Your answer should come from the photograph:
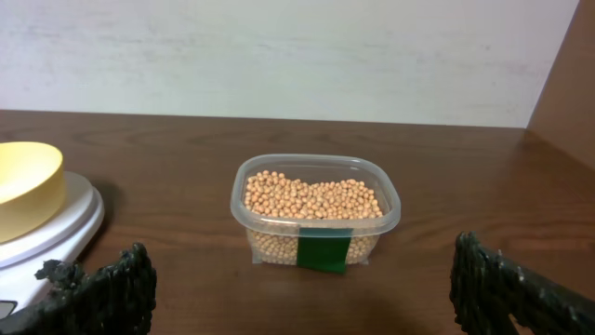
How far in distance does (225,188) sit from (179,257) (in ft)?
0.407

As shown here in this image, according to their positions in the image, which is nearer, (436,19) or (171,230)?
(171,230)

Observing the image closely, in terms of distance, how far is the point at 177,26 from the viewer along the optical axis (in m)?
0.520

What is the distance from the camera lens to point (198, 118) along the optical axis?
23.72 inches

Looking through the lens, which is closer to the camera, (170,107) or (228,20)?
(228,20)

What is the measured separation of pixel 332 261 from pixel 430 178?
25.1 centimetres

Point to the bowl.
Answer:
[22, 186]

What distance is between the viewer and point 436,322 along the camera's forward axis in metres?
0.261

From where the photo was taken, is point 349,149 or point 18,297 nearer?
point 18,297

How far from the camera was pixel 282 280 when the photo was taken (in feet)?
0.955

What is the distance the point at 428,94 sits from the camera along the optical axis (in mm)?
609

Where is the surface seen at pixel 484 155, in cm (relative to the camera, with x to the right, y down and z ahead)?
(33.8, -1.8, 53.2)

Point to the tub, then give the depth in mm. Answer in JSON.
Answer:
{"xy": [316, 205], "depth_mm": 306}

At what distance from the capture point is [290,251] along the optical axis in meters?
0.283

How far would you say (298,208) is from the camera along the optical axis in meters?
0.297

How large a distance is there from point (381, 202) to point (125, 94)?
523mm

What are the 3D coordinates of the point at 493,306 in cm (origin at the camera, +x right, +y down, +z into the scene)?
(5.3, 3.8, 8.0)

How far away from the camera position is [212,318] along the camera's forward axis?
25.5cm

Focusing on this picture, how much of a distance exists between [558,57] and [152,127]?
78.7 centimetres
